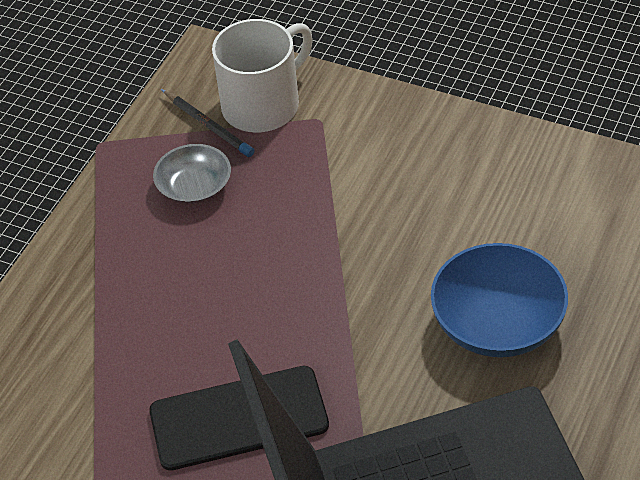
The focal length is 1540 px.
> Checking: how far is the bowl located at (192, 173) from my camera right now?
1.56 metres
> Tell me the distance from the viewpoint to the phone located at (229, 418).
1.36 metres
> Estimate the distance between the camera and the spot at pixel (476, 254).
1.43 metres
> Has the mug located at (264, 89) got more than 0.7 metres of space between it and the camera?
yep
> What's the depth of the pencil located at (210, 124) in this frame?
1.59 metres
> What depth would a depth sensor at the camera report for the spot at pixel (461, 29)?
2.64 metres
